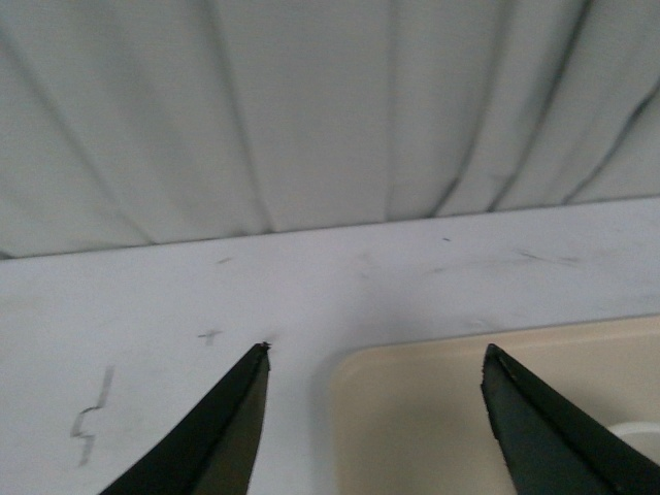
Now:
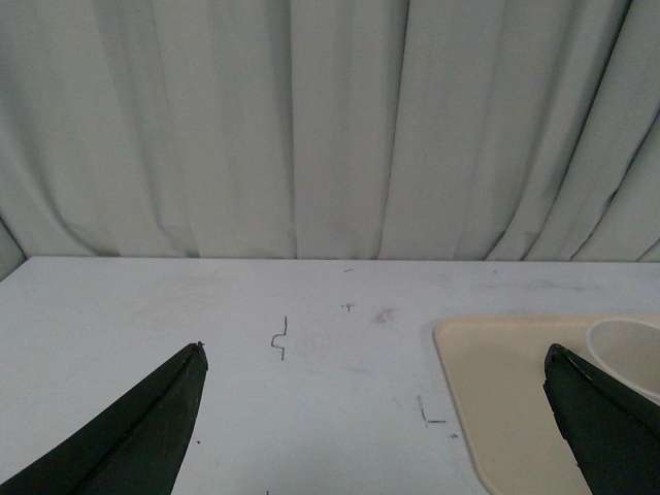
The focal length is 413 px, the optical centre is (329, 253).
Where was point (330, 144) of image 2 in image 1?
[99, 77]
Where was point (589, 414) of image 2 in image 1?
on the gripper
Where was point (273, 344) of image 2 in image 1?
[77, 431]
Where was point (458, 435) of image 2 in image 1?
out of view
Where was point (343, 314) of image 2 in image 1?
[200, 352]
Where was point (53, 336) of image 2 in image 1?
out of view
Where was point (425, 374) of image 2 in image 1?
[305, 477]
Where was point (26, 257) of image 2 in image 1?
out of view
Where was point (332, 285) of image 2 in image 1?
[194, 293]
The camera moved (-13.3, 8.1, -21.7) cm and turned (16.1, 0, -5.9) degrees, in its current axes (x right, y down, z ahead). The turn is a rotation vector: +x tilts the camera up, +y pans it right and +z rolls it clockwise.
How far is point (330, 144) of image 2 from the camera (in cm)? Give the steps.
Match in image 1: (99, 77)
Lens distortion: small
With the camera's turn undone = (99, 77) rotated by (-16.1, 0, 5.9) degrees = (129, 182)
Disparity in x = 129 - 330 = -201 px
Pixels from centre = 129 - 329 = -200 px
Depth = (focal length * move right - pixels from centre * move ahead) / disparity = (413 * (-13.3) - (-200) * (-21.7)) / (-201) = (-5492.9 - 4340) / (-201) = -9832.9 / (-201) = 48.9 cm
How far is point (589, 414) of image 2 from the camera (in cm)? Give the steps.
Match in image 1: it moves with the camera, so can't triangulate
Depth ~ 8.4 cm
